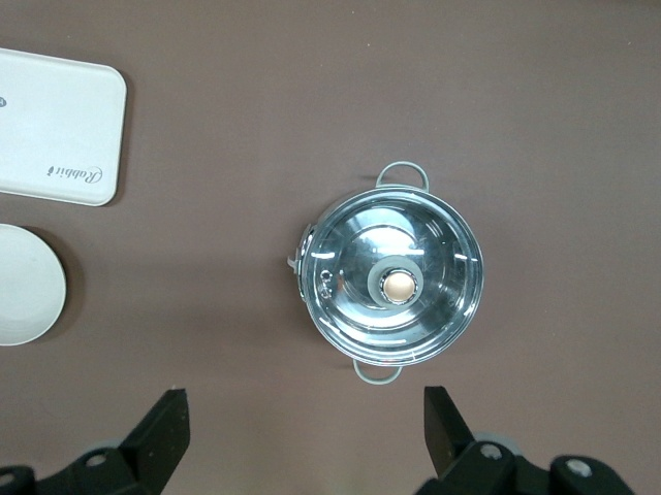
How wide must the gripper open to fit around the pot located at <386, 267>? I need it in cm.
24.8 centimeters
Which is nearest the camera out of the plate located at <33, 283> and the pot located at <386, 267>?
the pot
